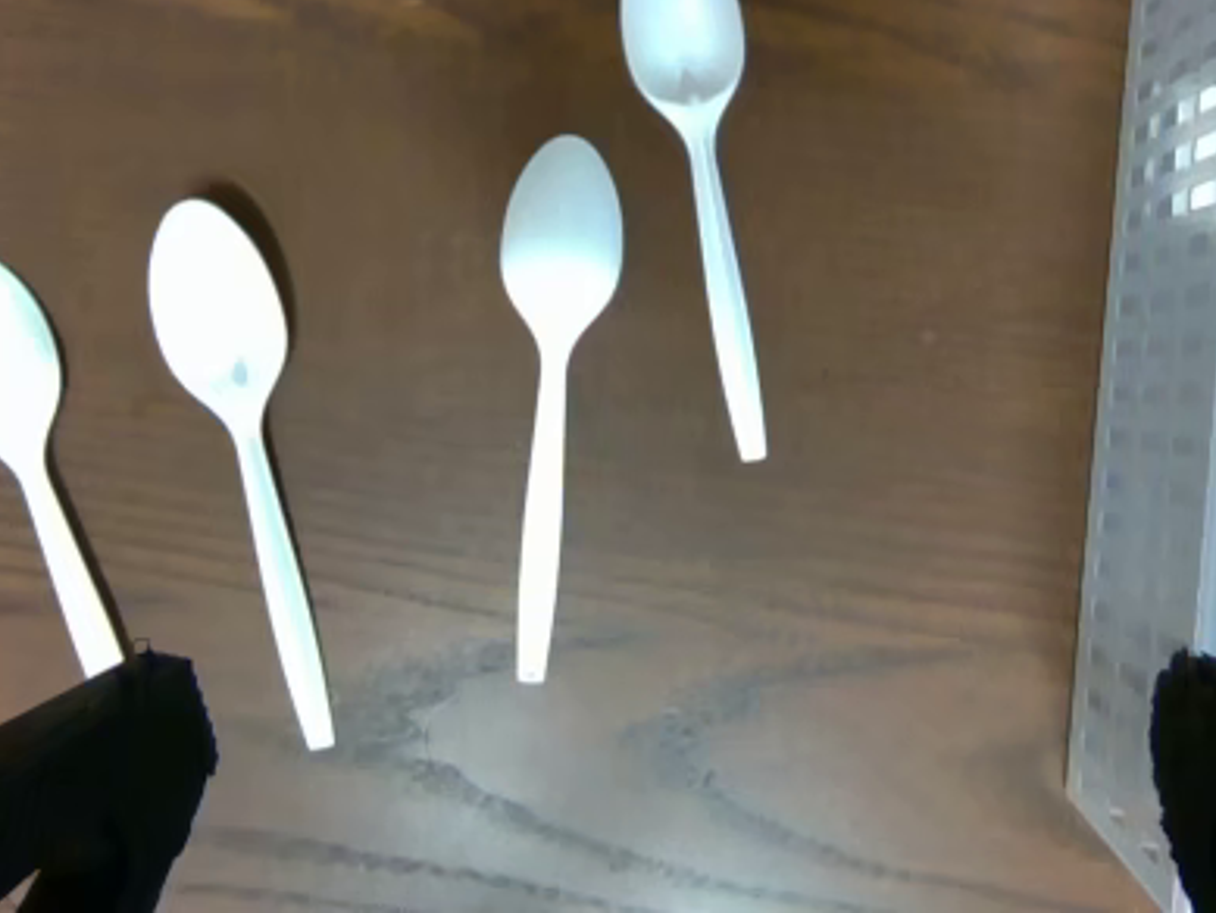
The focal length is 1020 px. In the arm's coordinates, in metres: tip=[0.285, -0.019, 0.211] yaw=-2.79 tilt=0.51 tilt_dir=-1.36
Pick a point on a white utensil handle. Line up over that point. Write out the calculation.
White utensil handle: at (711, 211)
Spot straight below the gripper: (606, 498)
Gap right in the picture ~ 0.032 m
Gap up in the picture ~ 0.090 m
Picture right, in the arm's axes = (cos(yaw), sin(yaw)) = (cos(-2.79), sin(-2.79)) = (-0.939, -0.344)
Picture up, in the arm's axes = (-sin(yaw), cos(yaw)) = (0.344, -0.939)
Move = gap right * picture right + gap up * picture up = 0.032 * (-0.939, -0.344) + 0.090 * (0.344, -0.939) = (0.001, -0.096) m
New position = tip + move = (0.285, -0.019) + (0.001, -0.096) = (0.286, -0.115) m
Length of the move = sqrt(0.001**2 + (-0.096)**2) = 0.096 m
Lined up before the move (within 0.02 m)? 0.096 >= 0.02, so no
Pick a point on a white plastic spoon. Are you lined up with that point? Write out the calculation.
White plastic spoon: at (567, 226)
Spot straight below the gripper: (606, 498)
Gap right in the picture ~ -0.013 m
Gap up in the picture ~ 0.084 m
Picture right, in the arm's axes = (cos(yaw), sin(yaw)) = (cos(-2.79), sin(-2.79)) = (-0.939, -0.344)
Picture up, in the arm's axes = (-sin(yaw), cos(yaw)) = (0.344, -0.939)
Move = gap right * picture right + gap up * picture up = -0.013 * (-0.939, -0.344) + 0.084 * (0.344, -0.939) = (0.041, -0.074) m
New position = tip + move = (0.285, -0.019) + (0.041, -0.074) = (0.326, -0.093) m
Length of the move = sqrt(0.041**2 + (-0.074)**2) = 0.085 m
Lined up (within 0.02 m)? 0.085 >= 0.02, so no
